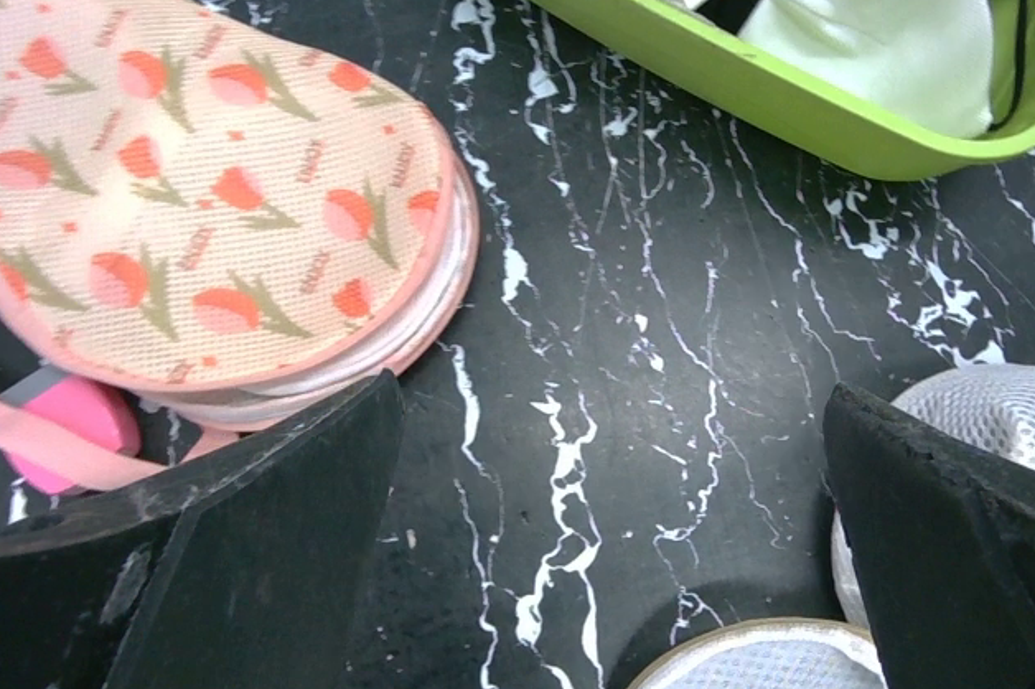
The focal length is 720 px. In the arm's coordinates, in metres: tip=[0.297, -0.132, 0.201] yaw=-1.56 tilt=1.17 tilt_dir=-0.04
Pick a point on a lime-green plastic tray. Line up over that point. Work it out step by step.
Lime-green plastic tray: at (707, 71)
Spot straight below the gripper: (572, 469)
Offset right in the image ≈ 0.060 m
Offset up in the image ≈ 0.186 m
Image right, in the arm's axes = (cos(yaw), sin(yaw)) = (cos(-1.56), sin(-1.56)) = (0.011, -1.000)
Image up, in the arm's axes = (-sin(yaw), cos(yaw)) = (1.000, 0.011)
Move = offset right × image right + offset up × image up = 0.060 × (0.011, -1.000) + 0.186 × (1.000, 0.011) = (0.187, -0.058) m
New position = tip + move = (0.297, -0.132) + (0.187, -0.058) = (0.484, -0.190) m
Distance to move = √(0.187² + (-0.058)²) = 0.196 m
Lined up before moving (within 0.02 m)? 0.196 ≥ 0.02, so no
